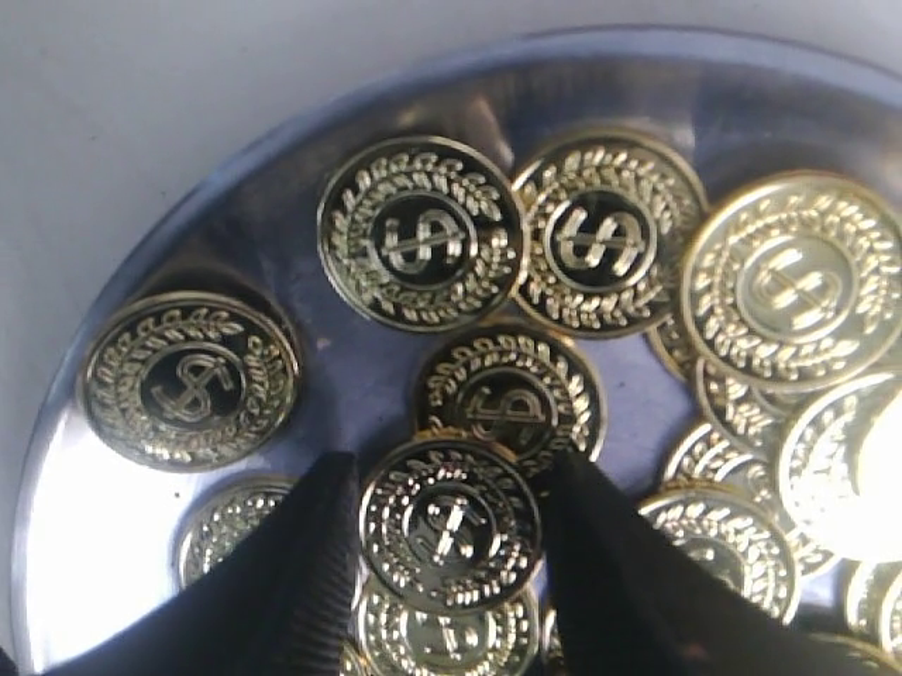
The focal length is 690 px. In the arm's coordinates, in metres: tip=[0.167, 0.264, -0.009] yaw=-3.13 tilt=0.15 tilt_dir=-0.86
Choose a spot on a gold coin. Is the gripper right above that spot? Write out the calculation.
Gold coin: at (451, 524)
Where the gripper would land: (457, 505)
Error right in the picture ≈ -0.001 m
Error up in the picture ≈ 0.000 m
Picture right, in the arm's axes = (cos(yaw), sin(yaw)) = (cos(-3.13), sin(-3.13)) = (-1.000, -0.012)
Picture up, in the arm's axes = (-sin(yaw), cos(yaw)) = (0.012, -1.000)
Move = error right × picture right + error up × picture up = -0.001 × (-1.000, -0.012) + 0.000 × (0.012, -1.000) = (0.001, 0.000) m
New position = tip + move = (0.167, 0.264) + (0.001, 0.000) = (0.168, 0.264) m
Length of the move = √(0.001² + 0.000²) = 0.001 m
Lined up (within 0.02 m)? 0.001 < 0.02, so yes
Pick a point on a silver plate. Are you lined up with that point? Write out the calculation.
Silver plate: at (282, 213)
Where the gripper would land: (457, 505)
Error right in the picture ≈ -0.029 m
Error up in the picture ≈ 0.049 m
Picture right, in the arm's axes = (cos(yaw), sin(yaw)) = (cos(-3.13), sin(-3.13)) = (-1.000, -0.012)
Picture up, in the arm's axes = (-sin(yaw), cos(yaw)) = (0.012, -1.000)
Move = error right × picture right + error up × picture up = -0.029 × (-1.000, -0.012) + 0.049 × (0.012, -1.000) = (0.030, -0.049) m
New position = tip + move = (0.167, 0.264) + (0.030, -0.049) = (0.197, 0.215) m
Length of the move = √(0.030² + (-0.049)²) = 0.057 m
Lined up (within 0.02 m)? 0.057 ≥ 0.02, so no
